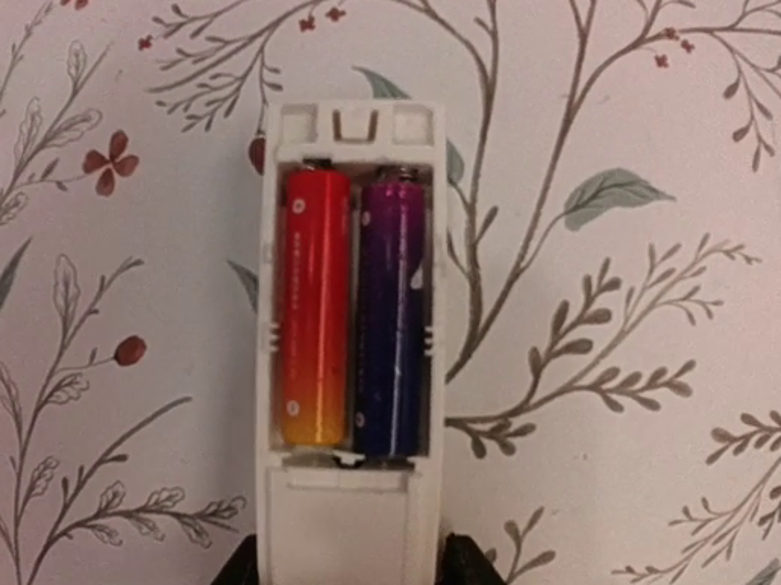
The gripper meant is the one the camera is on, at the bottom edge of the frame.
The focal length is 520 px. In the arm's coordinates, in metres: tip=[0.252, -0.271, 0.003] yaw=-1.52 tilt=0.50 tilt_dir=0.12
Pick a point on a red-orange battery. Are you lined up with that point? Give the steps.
Red-orange battery: pixel (317, 269)
Where the gripper would land: (359, 557)
Error right in the image: about -0.006 m
Error up in the image: about 0.055 m
Image right, in the arm's axes = (cos(yaw), sin(yaw)) = (cos(-1.52), sin(-1.52)) = (0.051, -0.999)
Image up, in the arm's axes = (-sin(yaw), cos(yaw)) = (0.999, 0.051)
Move = error right * image right + error up * image up = -0.006 * (0.051, -0.999) + 0.055 * (0.999, 0.051) = (0.055, 0.009) m
Goal = tip + move = (0.252, -0.271) + (0.055, 0.009) = (0.307, -0.262) m
Distance to move = sqrt(0.055^2 + 0.009^2) = 0.056 m
Lined up (within 0.02 m)? 0.056 >= 0.02, so no
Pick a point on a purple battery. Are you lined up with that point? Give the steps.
Purple battery: pixel (395, 205)
Where the gripper would land: (359, 557)
Error right in the image: about 0.006 m
Error up in the image: about 0.066 m
Image right, in the arm's axes = (cos(yaw), sin(yaw)) = (cos(-1.52), sin(-1.52)) = (0.051, -0.999)
Image up, in the arm's axes = (-sin(yaw), cos(yaw)) = (0.999, 0.051)
Move = error right * image right + error up * image up = 0.006 * (0.051, -0.999) + 0.066 * (0.999, 0.051) = (0.066, -0.003) m
Goal = tip + move = (0.252, -0.271) + (0.066, -0.003) = (0.318, -0.274) m
Distance to move = sqrt(0.066^2 + (-0.003)^2) = 0.066 m
Lined up (within 0.02 m)? 0.066 >= 0.02, so no
